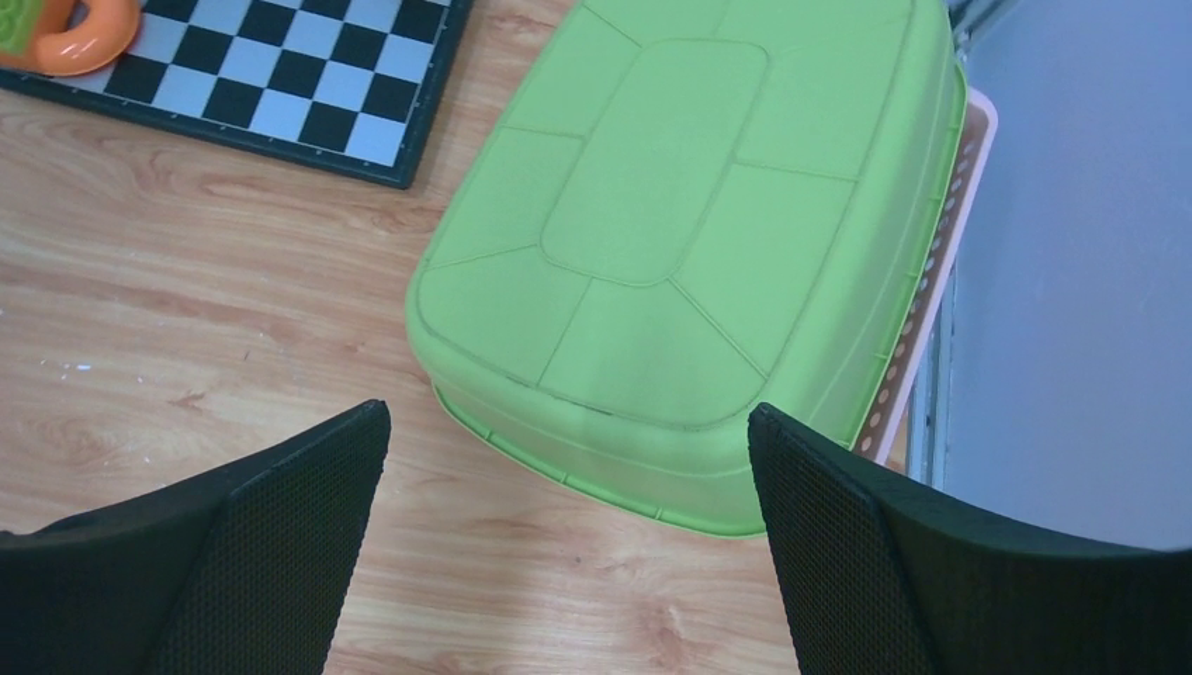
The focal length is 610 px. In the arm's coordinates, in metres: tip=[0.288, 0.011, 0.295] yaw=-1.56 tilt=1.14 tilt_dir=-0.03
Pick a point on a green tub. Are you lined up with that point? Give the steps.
Green tub: at (672, 263)
Going straight down, the gripper lands at: (547, 465)
Error right in the image ≈ 0.057 m
Error up in the image ≈ 0.091 m
Image right, in the arm's axes = (cos(yaw), sin(yaw)) = (cos(-1.56), sin(-1.56)) = (0.011, -1.000)
Image up, in the arm's axes = (-sin(yaw), cos(yaw)) = (1.000, 0.011)
Move = error right · image right + error up · image up = 0.057 · (0.011, -1.000) + 0.091 · (1.000, 0.011) = (0.092, -0.056) m
New position = tip + move = (0.288, 0.011) + (0.092, -0.056) = (0.380, -0.045) m
Length of the move = √(0.092² + (-0.056)²) = 0.108 m
Lined up (within 0.02 m)? 0.108 ≥ 0.02, so no
